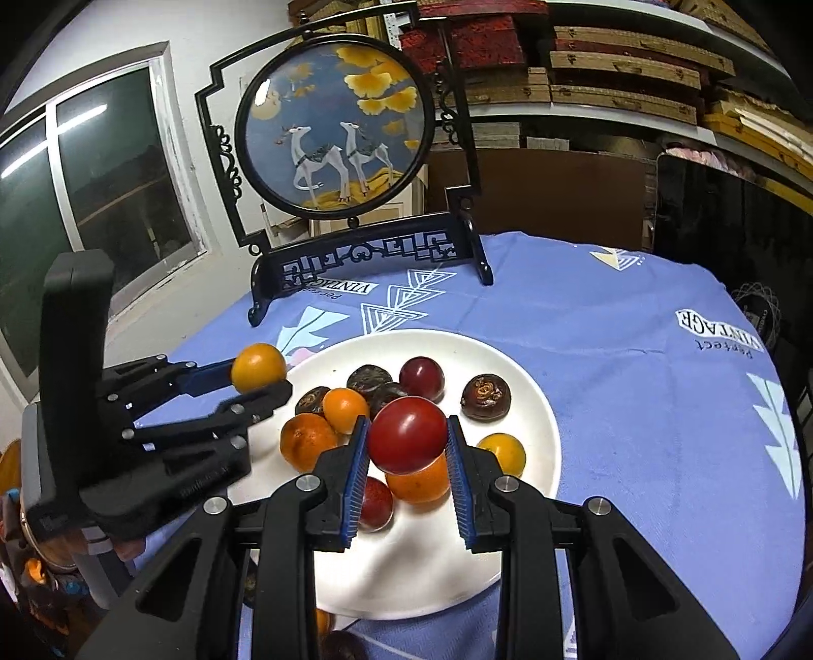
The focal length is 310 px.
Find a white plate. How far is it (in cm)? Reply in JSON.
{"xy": [416, 567], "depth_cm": 16.4}
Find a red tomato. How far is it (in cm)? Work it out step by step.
Position in the image: (407, 436)
Edges: (376, 465), (436, 406)
Span in pixels = sqrt((436 - 376)**2 + (465 - 406)**2) = 84 px
Actual span ~ 3.1 cm
Distance = focal length * actual span / span in pixels = 310 * 3.1 / 84 = 11.4 cm
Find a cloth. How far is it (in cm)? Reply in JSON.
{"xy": [656, 376], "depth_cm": 23.9}
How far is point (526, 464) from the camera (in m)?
0.200
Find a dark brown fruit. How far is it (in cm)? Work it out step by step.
Position in the image: (487, 395)
Edges: (486, 373), (486, 421)
Span in pixels = 421 - 373 = 48 px
Actual span ~ 3.9 cm
Distance = focal length * actual span / span in pixels = 310 * 3.9 / 48 = 25.2 cm
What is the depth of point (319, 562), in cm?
17.2
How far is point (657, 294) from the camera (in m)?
0.340
